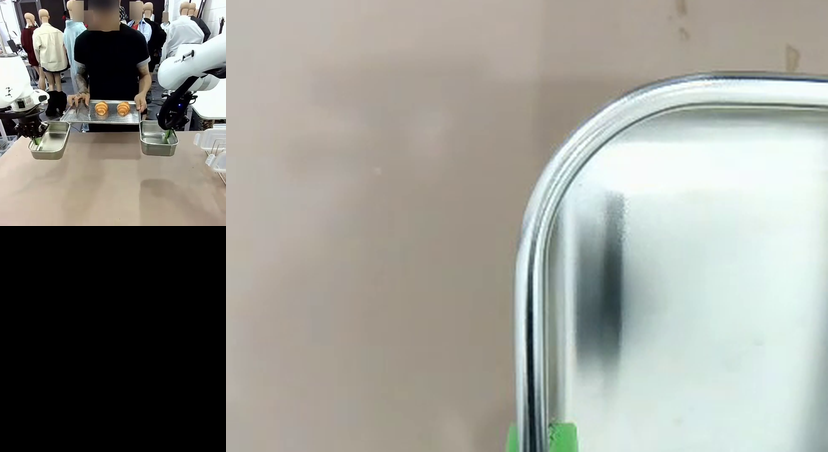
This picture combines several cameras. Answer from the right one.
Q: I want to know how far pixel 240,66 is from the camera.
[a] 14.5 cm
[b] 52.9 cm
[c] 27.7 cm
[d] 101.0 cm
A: c
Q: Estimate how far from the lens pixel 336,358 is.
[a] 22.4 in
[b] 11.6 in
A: b
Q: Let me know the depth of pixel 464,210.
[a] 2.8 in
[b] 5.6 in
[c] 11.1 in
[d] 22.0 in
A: c
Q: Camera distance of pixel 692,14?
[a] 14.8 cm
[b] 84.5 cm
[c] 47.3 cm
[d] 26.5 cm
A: d
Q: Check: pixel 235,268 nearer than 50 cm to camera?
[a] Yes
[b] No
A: a
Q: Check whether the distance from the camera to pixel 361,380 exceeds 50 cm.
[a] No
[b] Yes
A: a
